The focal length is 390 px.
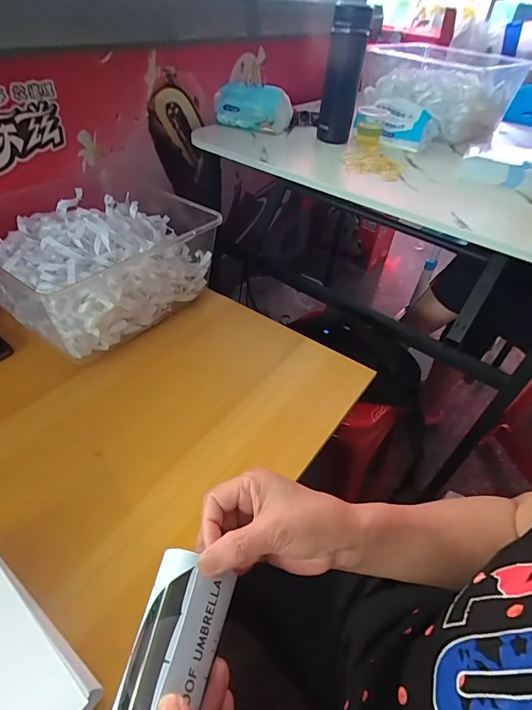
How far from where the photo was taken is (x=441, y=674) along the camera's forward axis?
8.80 inches

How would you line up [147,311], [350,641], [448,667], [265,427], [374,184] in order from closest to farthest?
[448,667] → [350,641] → [265,427] → [147,311] → [374,184]

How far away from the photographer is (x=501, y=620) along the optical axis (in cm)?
21.3

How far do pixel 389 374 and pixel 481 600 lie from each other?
567mm

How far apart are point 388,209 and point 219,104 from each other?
439mm

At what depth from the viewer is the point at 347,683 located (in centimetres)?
37.3

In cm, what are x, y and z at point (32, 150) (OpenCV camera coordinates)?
(-36.1, -31.6, 60.1)

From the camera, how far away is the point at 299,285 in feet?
2.884

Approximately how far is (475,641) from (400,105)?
3.126ft

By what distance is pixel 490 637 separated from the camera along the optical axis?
0.691ft

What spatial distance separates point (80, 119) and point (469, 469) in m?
1.266

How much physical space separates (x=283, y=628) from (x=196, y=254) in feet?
1.793

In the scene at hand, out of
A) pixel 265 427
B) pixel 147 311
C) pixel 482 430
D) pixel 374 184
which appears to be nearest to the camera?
pixel 265 427

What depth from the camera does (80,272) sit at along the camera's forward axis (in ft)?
1.694

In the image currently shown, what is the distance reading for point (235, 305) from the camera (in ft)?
2.152

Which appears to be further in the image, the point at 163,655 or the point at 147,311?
the point at 147,311

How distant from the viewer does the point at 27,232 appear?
0.572 m

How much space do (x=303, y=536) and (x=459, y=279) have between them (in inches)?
37.80

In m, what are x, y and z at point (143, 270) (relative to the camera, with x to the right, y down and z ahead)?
(-0.171, -0.118, 0.542)

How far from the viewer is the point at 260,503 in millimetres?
288

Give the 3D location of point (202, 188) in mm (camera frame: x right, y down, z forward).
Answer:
(-151, -396, 926)

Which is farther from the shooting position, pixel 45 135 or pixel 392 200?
pixel 392 200
